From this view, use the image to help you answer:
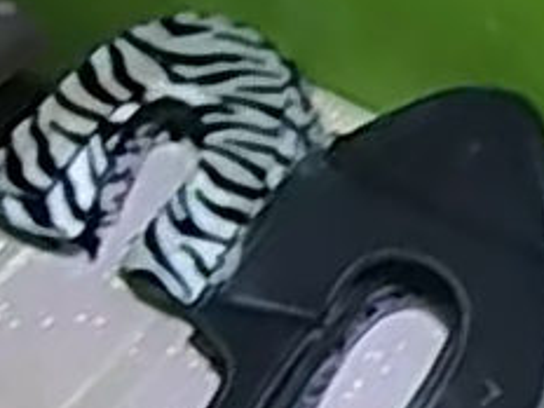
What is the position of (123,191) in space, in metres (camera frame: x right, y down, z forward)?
(-0.086, -0.007, 0.908)

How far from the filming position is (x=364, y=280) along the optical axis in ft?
2.691

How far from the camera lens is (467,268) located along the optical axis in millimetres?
801

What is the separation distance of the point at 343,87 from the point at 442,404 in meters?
0.270

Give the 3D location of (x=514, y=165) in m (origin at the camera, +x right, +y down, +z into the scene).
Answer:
(0.128, -0.021, 0.805)

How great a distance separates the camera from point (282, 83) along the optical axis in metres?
0.908

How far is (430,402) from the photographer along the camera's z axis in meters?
0.782

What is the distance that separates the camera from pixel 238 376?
81.2cm

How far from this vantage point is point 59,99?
2.945 ft

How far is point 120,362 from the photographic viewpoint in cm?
86.4

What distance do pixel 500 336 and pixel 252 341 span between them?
134 millimetres

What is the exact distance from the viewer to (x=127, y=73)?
0.904m

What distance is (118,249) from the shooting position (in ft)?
2.937

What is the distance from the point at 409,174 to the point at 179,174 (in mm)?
140

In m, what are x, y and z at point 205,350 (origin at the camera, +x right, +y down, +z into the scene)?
(-0.037, 0.081, 0.851)

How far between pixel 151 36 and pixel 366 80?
0.460ft
